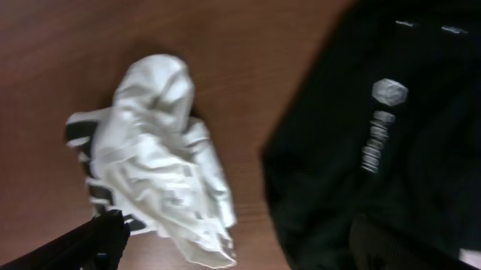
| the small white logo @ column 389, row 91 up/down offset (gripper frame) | up: 1cm |
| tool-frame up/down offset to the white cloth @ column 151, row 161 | down: 6cm |
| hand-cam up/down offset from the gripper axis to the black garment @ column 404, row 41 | up: 6cm |
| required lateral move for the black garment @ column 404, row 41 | right |
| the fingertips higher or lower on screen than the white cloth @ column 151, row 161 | lower |
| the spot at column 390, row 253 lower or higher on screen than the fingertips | lower |
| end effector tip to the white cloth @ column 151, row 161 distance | 19cm |
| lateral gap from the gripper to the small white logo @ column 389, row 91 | right: 15cm |
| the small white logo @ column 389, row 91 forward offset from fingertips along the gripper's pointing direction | 16cm |
